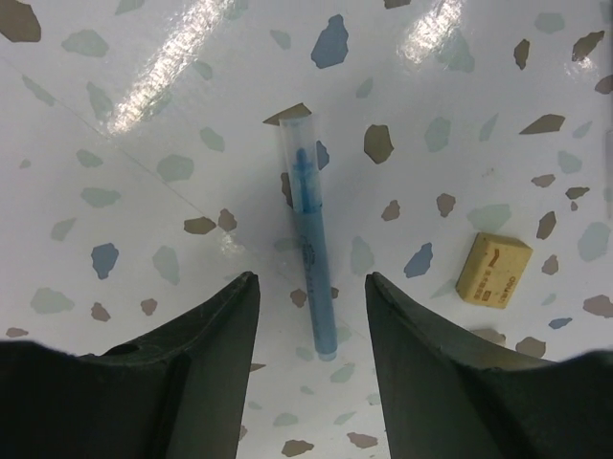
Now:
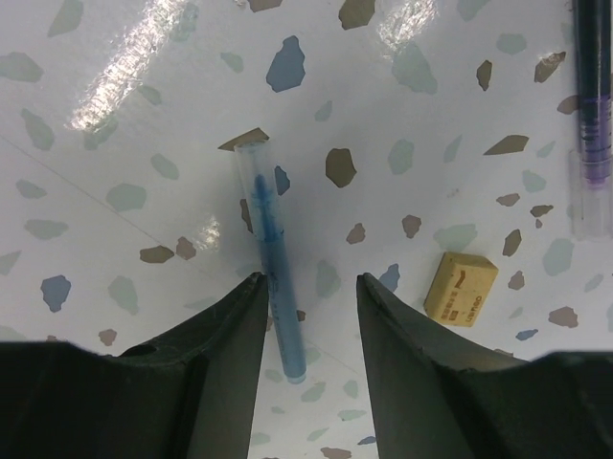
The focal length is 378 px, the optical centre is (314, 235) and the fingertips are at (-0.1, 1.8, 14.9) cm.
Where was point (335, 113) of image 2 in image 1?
[375, 90]
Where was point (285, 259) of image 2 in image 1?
[322, 233]
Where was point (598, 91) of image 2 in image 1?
out of view
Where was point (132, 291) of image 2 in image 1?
[174, 261]
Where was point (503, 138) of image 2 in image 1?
[539, 117]
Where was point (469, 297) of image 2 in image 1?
[503, 278]
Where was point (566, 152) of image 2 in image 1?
[603, 133]
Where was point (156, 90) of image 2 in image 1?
[209, 65]
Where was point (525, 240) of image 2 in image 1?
[560, 223]
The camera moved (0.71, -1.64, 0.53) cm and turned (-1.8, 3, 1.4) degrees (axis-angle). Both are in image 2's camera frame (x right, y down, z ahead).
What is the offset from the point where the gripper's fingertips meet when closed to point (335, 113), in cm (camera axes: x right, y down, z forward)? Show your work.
Match in image 1: (375, 90)
Lens distortion: small
With the camera's turn undone = (375, 90) rotated by (1.8, -3, -1.4) degrees = (352, 76)
Disparity in y = 76 - 113 = -37 px
Pixels from centre = 76 - 235 = -159 px
Depth = (focal length · move down - pixels from centre · move ahead) / disparity = (378 · (-1.64) - (-159) · 0.53) / (-37) = (-619.92 - (-84.27)) / (-37) = -535.65 / (-37) = 14.5 cm
Right of the camera = (x - centre x) · depth / focal length = (335 - 314) · 14.5 / 378 = 0.8 cm
Down from the camera = (y - centre y) · depth / focal length = (113 - 235) · 14.5 / 378 = -4.7 cm
Offset = (right, down, depth) - fingertips = (0.8, -4.7, 14.5) - (-0.1, 1.8, 14.9) = (0.9, -6.5, -0.4) cm
Would closing now pinch that exact spot? no
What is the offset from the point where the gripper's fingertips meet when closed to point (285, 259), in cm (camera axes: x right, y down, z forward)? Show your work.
Match in image 1: (322, 233)
Lens distortion: small
With the camera's turn undone = (322, 233) rotated by (1.8, -3, -1.4) degrees = (302, 221)
Disparity in y = 221 - 259 = -38 px
Pixels from centre = 221 - 235 = -14 px
Depth = (focal length · move down - pixels from centre · move ahead) / disparity = (378 · (-1.64) - (-14) · 0.53) / (-38) = (-619.92 - (-7.42)) / (-38) = -612.5 / (-38) = 16.1 cm
Right of the camera = (x - centre x) · depth / focal length = (285 - 314) · 16.1 / 378 = -1.2 cm
Down from the camera = (y - centre y) · depth / focal length = (259 - 235) · 16.1 / 378 = 1.0 cm
Offset = (right, down, depth) - fingertips = (-1.2, 1.0, 16.1) - (-0.1, 1.8, 14.9) = (-1.1, -0.8, 1.2) cm
Would closing now pinch that exact spot? maybe
